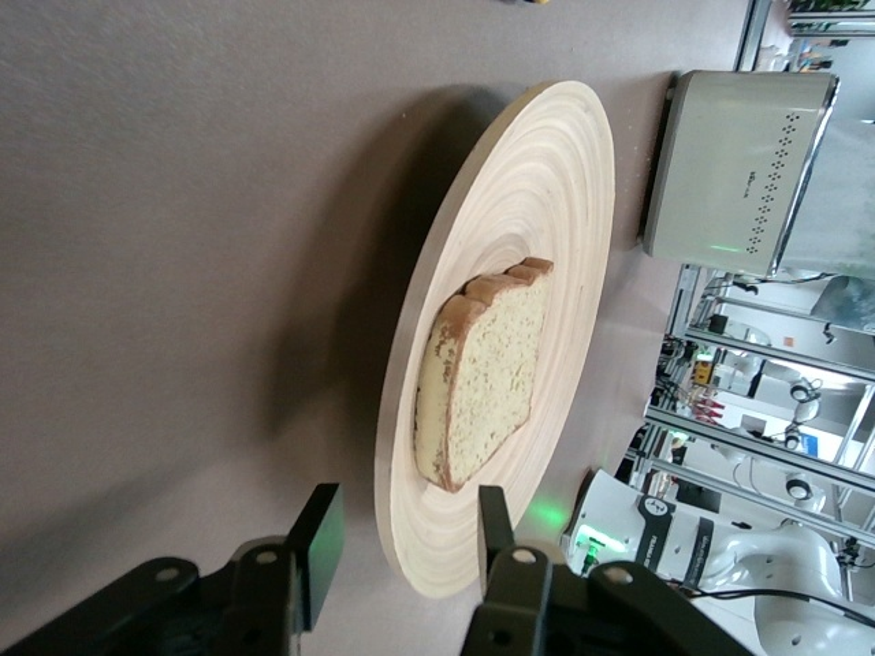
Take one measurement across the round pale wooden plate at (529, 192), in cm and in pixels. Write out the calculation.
Real size ≈ 26.1 cm
Edges: (424, 594), (560, 83)
Size in pixels = √((560 - 424)² + (594 - 83)²) = 529 px
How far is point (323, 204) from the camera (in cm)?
19.9
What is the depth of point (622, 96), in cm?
50.8
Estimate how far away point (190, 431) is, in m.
0.17
